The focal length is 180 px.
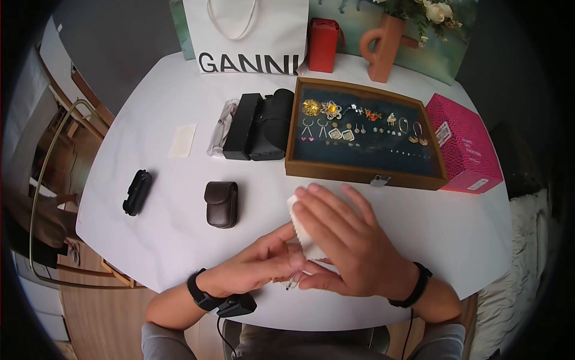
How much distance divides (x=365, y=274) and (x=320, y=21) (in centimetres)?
61.4

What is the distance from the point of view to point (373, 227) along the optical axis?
19.0cm

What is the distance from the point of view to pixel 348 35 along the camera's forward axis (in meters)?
0.422

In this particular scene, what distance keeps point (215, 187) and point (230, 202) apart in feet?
0.126

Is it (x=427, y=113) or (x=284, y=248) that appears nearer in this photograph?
(x=284, y=248)

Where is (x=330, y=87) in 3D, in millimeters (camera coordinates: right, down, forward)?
(139, -264, 479)

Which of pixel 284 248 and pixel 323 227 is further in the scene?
pixel 284 248

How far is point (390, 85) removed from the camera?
46.7 centimetres

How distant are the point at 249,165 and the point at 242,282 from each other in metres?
0.239

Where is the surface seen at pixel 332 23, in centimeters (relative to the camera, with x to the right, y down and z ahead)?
(15.1, -46.5, 39.5)

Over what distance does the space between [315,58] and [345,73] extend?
0.102m

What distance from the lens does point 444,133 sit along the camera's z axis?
0.289 metres

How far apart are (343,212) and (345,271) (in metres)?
0.065

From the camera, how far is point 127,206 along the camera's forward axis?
315 mm

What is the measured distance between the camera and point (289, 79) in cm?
47.0

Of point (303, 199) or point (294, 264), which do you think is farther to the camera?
point (303, 199)

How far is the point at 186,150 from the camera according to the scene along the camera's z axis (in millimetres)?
389

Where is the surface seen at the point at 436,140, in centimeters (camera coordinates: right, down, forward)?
(36.8, -8.8, 31.8)

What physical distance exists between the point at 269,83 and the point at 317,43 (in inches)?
7.32

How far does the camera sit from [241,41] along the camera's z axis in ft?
1.212

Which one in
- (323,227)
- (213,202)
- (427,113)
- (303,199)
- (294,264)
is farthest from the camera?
(427,113)

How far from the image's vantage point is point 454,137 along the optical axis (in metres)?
0.255

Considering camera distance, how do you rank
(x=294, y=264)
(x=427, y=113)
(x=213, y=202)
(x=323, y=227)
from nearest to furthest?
(x=294, y=264)
(x=323, y=227)
(x=213, y=202)
(x=427, y=113)
